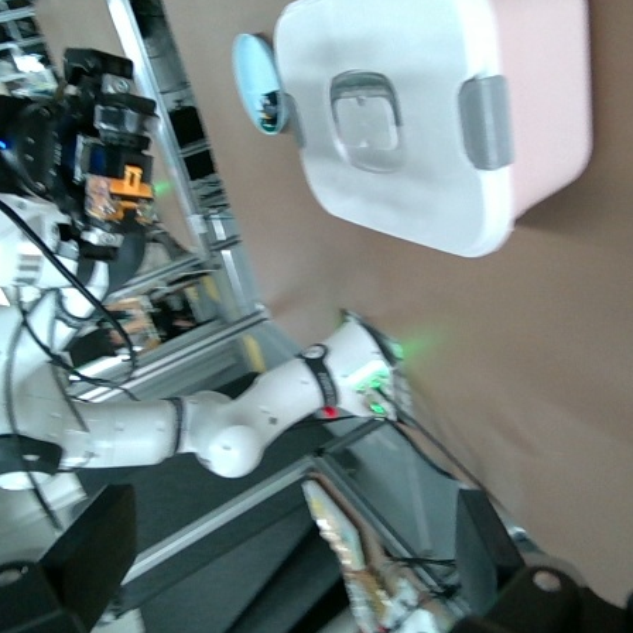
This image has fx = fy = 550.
need the TCP aimed at the switch located at [115, 174], camera frame up or down?
(a) up
(b) down
a
What distance separates the switch located at [115, 174] from the camera?
(a) 43 centimeters
(b) 83 centimeters
(c) 163 centimeters
a
Should the jaws be shifted right to match up with the switch located at [115, 174]?
(a) No
(b) Yes
a
